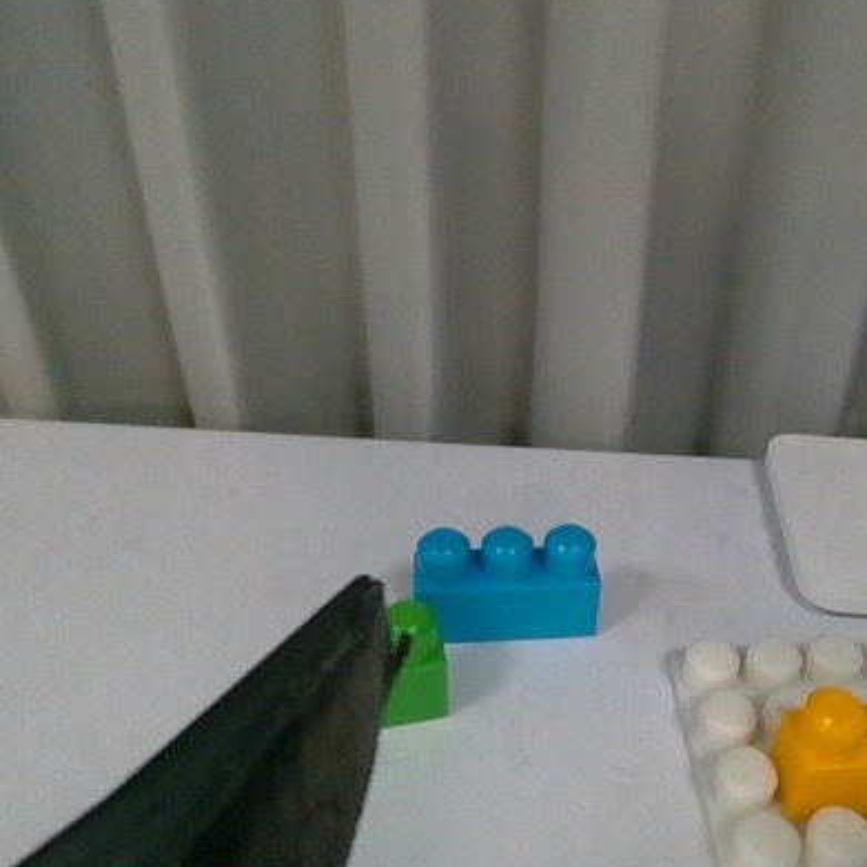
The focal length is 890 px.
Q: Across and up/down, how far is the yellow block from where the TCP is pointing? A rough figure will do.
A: 10 cm to the right, 22 cm down
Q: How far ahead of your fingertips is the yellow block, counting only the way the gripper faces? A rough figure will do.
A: 17 cm
